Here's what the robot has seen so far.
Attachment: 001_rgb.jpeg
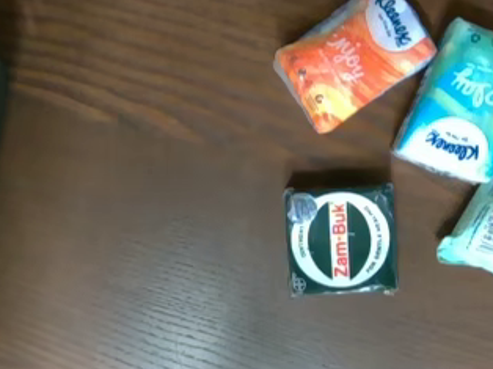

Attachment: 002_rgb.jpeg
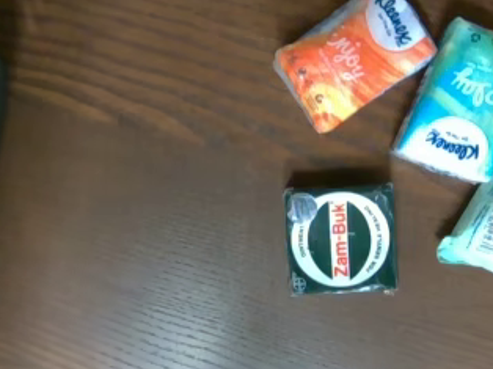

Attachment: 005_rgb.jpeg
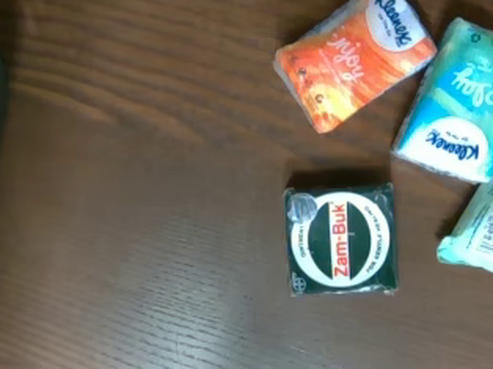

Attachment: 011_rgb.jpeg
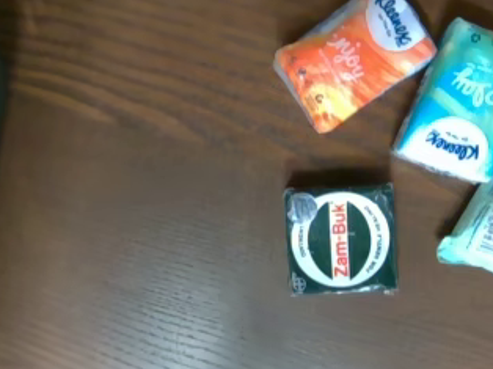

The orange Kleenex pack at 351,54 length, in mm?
It's 75 mm long.
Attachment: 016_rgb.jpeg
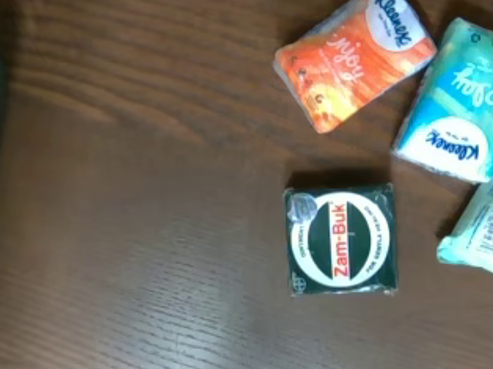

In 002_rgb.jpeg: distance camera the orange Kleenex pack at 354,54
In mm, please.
269 mm from the camera.
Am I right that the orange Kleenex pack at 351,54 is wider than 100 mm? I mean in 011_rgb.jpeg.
no
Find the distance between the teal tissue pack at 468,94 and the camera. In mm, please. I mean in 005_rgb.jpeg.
Somewhere near 267 mm.
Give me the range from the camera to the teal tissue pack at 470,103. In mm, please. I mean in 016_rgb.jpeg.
I'd say 267 mm.
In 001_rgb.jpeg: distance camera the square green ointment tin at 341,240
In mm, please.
295 mm.
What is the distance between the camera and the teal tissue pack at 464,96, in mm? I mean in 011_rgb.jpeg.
Roughly 267 mm from the viewpoint.
